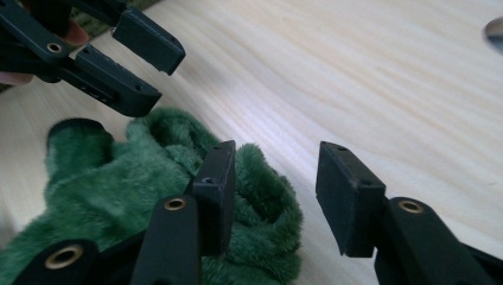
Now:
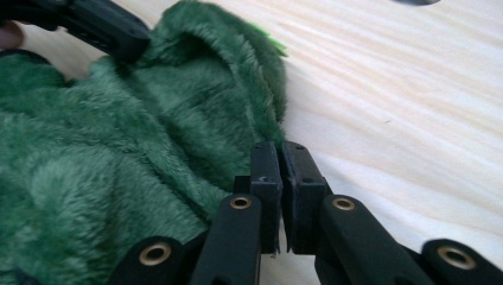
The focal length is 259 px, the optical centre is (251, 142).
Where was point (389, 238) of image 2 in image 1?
on the gripper
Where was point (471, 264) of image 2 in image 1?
on the gripper
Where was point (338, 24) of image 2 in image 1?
[437, 73]
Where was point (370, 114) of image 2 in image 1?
[470, 172]
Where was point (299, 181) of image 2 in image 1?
on the gripper
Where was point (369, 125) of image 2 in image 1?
[469, 183]
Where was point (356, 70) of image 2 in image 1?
[455, 125]
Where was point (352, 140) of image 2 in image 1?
[451, 197]
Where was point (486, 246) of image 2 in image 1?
out of view
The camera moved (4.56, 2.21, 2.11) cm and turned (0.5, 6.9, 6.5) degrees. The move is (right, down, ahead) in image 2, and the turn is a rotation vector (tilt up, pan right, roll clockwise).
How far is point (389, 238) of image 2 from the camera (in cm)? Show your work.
Match in image 1: it moves with the camera, so can't triangulate
Depth by eye ≈ 5.6 cm
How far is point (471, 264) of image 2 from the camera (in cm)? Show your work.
Match in image 1: it moves with the camera, so can't triangulate
Depth by eye ≈ 5.2 cm
